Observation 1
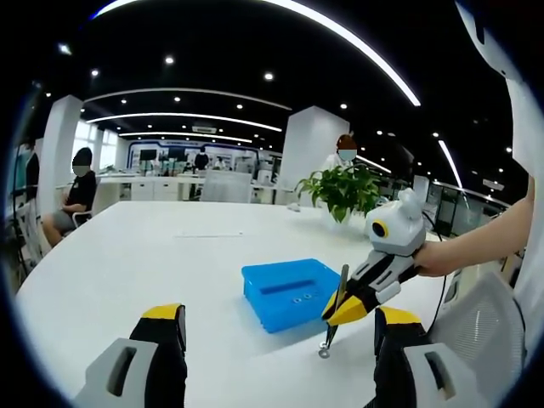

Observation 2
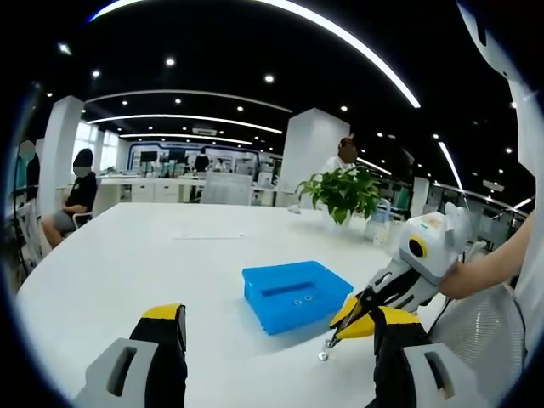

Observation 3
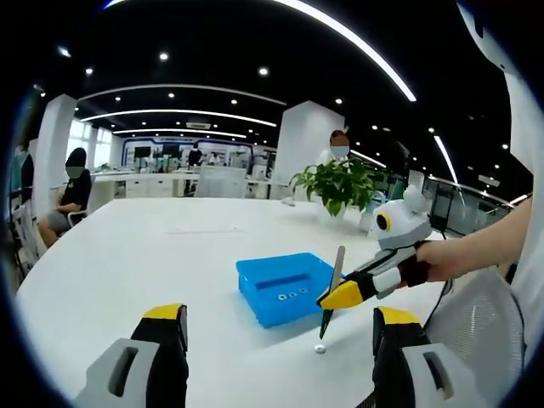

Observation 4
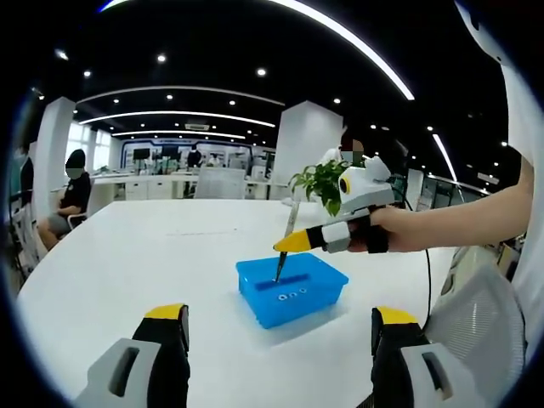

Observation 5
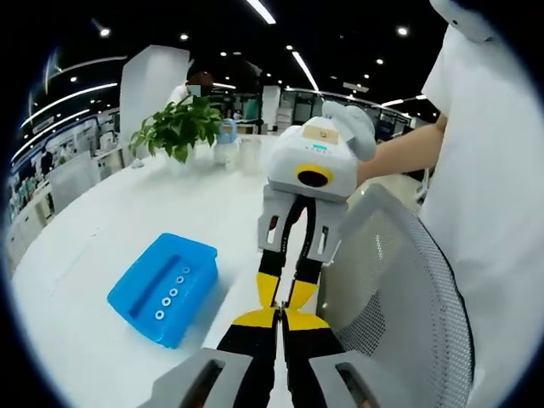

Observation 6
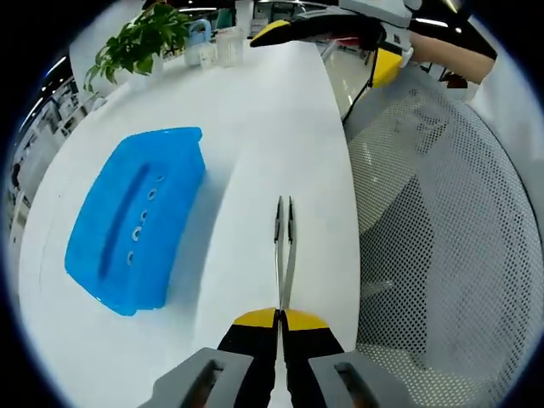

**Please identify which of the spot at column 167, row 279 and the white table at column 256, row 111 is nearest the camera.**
the spot at column 167, row 279

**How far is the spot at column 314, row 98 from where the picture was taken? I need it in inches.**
approx. 11.5in

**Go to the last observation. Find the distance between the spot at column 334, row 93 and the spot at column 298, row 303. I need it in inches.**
approx. 17.7in

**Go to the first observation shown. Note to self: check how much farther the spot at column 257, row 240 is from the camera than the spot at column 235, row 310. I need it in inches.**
approx. 12.8in

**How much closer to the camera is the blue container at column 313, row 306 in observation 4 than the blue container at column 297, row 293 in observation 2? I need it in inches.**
3.0in

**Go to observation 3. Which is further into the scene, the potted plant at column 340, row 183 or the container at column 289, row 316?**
the potted plant

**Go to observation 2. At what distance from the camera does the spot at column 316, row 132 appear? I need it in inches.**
approx. 117.7in

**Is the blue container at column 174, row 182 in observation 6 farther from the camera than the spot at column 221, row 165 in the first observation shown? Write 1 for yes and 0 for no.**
0

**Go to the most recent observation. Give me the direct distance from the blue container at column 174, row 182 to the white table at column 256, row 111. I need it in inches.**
approx. 7.8in

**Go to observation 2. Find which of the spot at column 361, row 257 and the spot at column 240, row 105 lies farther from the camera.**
the spot at column 240, row 105

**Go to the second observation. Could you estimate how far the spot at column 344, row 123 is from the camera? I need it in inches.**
approx. 123.5in

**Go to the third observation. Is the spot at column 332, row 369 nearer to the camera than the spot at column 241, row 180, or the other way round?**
the spot at column 332, row 369

